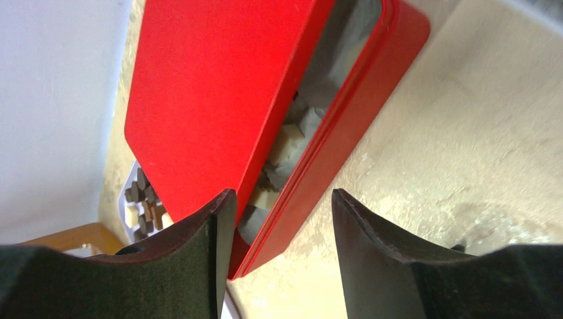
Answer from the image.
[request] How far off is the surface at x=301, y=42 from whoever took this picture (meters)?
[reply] 0.141 m
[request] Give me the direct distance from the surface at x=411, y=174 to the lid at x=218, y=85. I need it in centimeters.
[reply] 14.5 cm
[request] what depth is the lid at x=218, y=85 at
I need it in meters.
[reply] 0.197 m
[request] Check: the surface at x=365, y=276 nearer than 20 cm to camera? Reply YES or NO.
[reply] YES
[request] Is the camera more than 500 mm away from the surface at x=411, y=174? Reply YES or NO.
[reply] NO
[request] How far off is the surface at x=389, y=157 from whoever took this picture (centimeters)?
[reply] 21.0 cm
